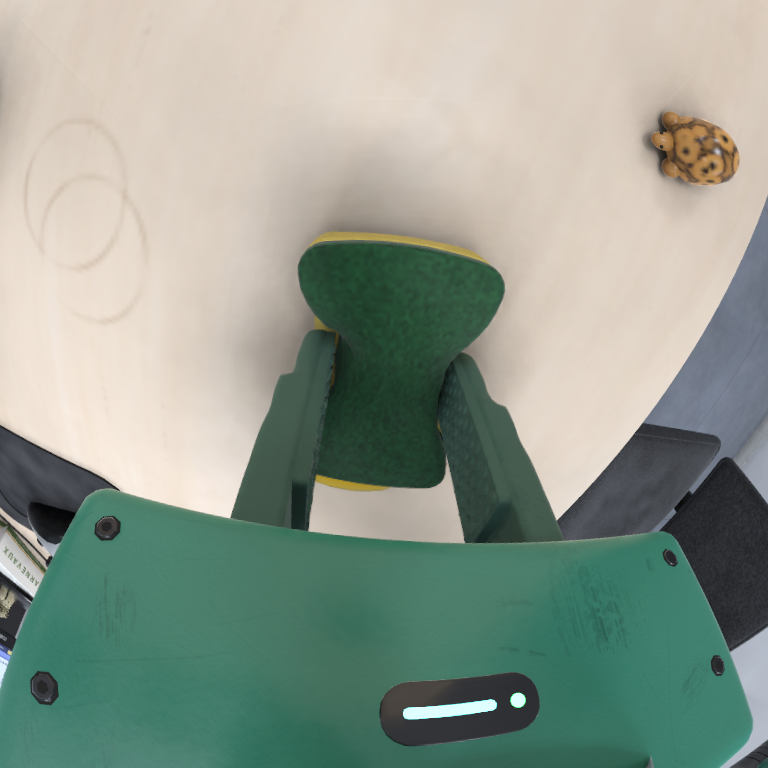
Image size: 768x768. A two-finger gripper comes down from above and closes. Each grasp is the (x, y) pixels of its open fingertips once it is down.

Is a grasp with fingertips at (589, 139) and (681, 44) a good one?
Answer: No

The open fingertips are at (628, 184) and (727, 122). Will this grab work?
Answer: Yes

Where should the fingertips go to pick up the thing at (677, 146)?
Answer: [[675, 89], [684, 208]]

